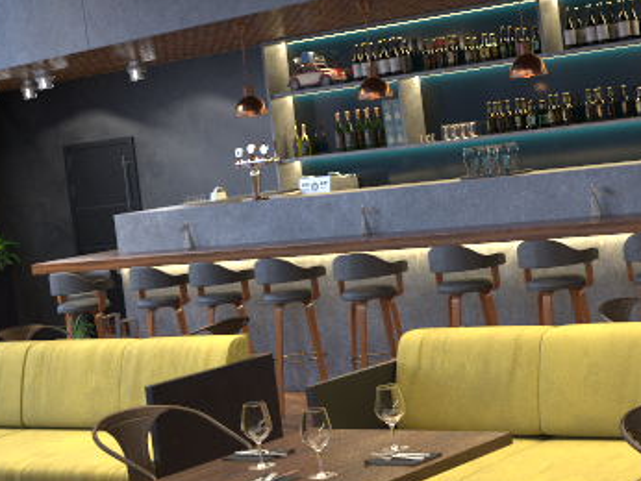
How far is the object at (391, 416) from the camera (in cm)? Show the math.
Edge pixels: (390, 383), (390, 454)
Physical span ≈ 23.0 cm
Apparent span = 454 − 383 = 71 px
Focal length ≈ 1640 px
Depth = focal length × physical span ÷ apparent span = 1640 × 23.0 ÷ 71 = 531.3 cm
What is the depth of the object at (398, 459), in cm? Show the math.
Edge pixels: (365, 458), (439, 458)
Physical span ≈ 23.1 cm
Apparent span = 439 − 365 = 74 px
Depth = focal length × physical span ÷ apparent span = 1640 × 23.1 ÷ 74 = 511.9 cm
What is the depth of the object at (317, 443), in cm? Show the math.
Edge pixels: (314, 407), (321, 480)
Physical span ≈ 22.7 cm
Apparent span = √((321 − 314)² + (480 − 407)²) = 73 px
Depth = focal length × physical span ÷ apparent span = 1640 × 22.7 ÷ 73 = 510.0 cm
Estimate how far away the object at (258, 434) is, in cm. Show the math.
Edge pixels: (261, 400), (261, 468)
Physical span ≈ 22.0 cm
Apparent span = 468 − 400 = 68 px
Depth = focal length × physical span ÷ apparent span = 1640 × 22.0 ÷ 68 = 530.6 cm
